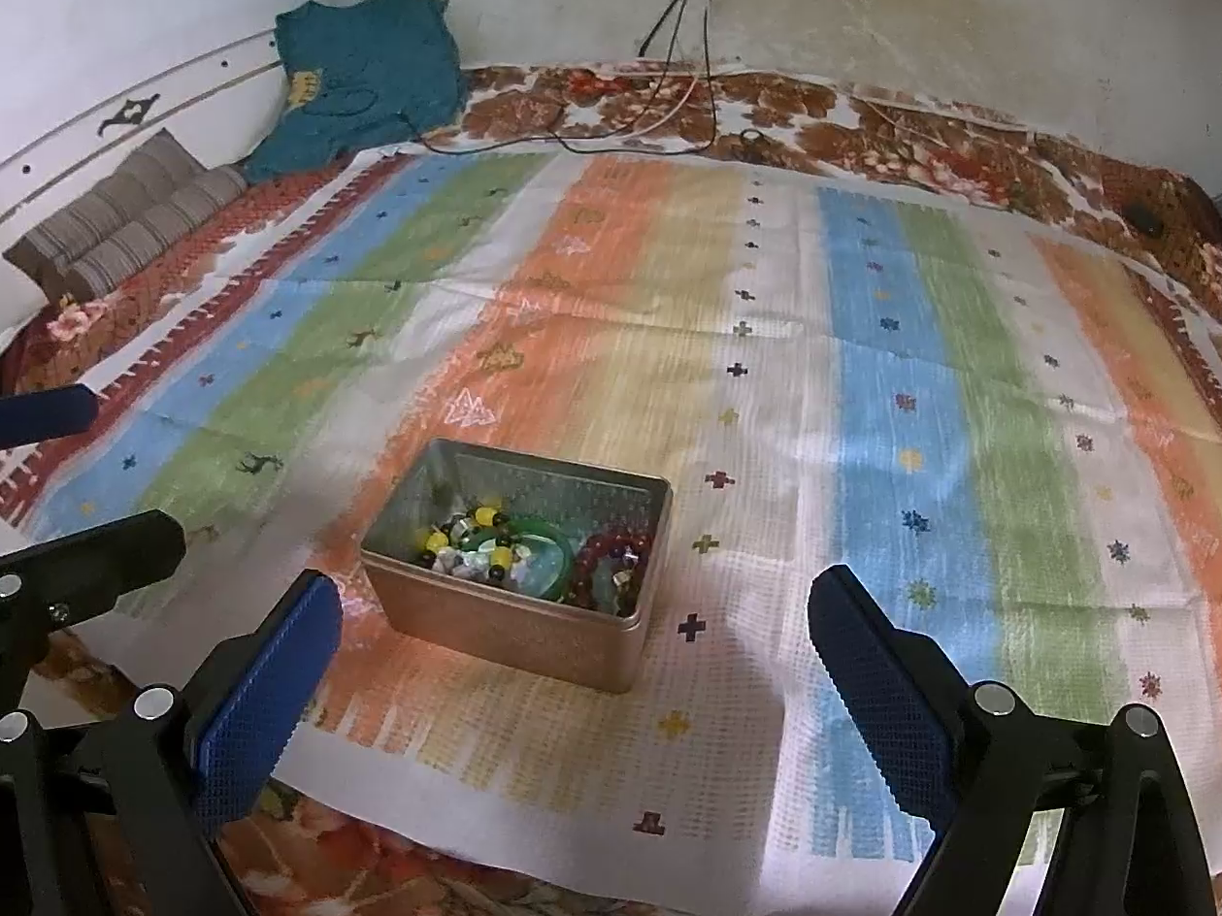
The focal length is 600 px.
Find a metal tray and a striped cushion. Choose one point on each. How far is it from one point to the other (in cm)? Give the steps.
Metal tray: at (550, 638), depth: about 25.9 cm
Striped cushion: at (168, 222), depth: about 71.4 cm
Offset across the image: about 73.5 cm
Depth offset = 71.4 - 25.9 = 45.5 cm
Distance = sqrt(offset across the image^2 + depth offset^2) = sqrt(73.5^2 + 45.5^2) = 86.4 cm
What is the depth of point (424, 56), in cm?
101.6
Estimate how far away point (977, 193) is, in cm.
74.3
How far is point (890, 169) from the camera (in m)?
0.791
